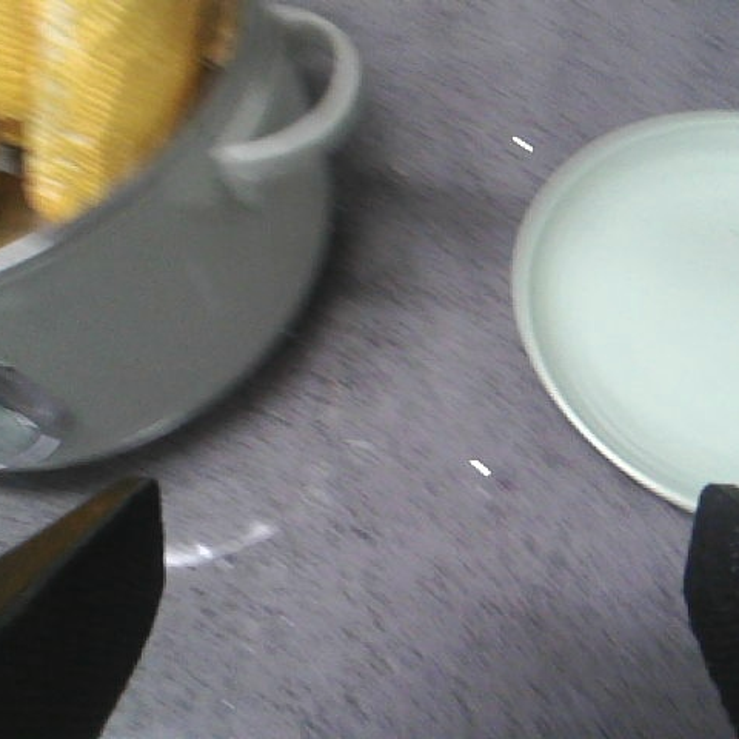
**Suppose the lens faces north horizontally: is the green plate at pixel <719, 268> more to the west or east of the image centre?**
east

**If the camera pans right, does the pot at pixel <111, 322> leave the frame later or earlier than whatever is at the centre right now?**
earlier

